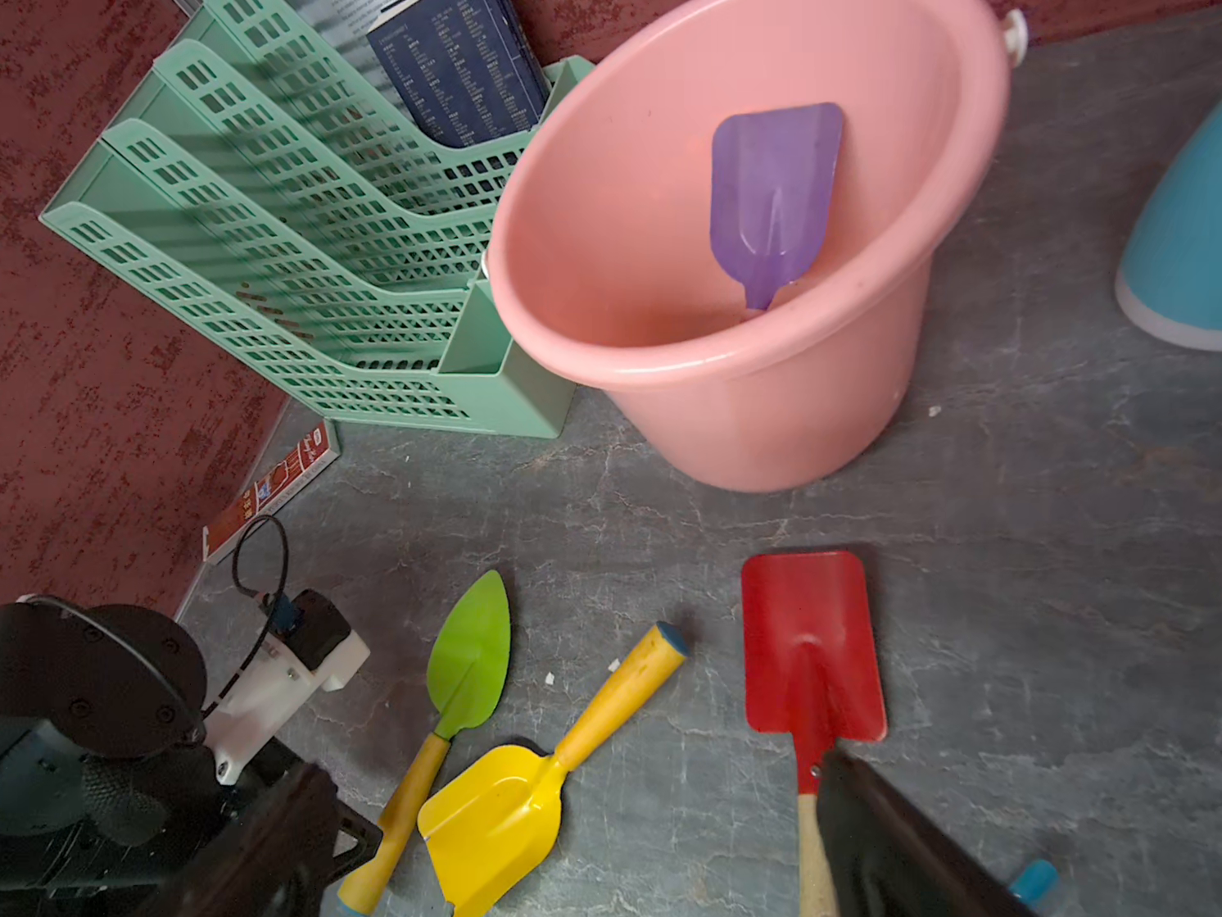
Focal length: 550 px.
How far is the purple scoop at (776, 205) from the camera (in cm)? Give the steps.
Real size ≈ 6.7 cm
Opposite edges: (711, 203), (828, 208)
Size in pixels = √((828 - 711)² + (208 - 203)²) = 117 px
Distance from the camera = focal length × real size / size in pixels = 550 × 6.7 / 117 = 31.5 cm
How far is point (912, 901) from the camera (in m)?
0.071
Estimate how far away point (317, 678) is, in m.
0.308
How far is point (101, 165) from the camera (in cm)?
44.3
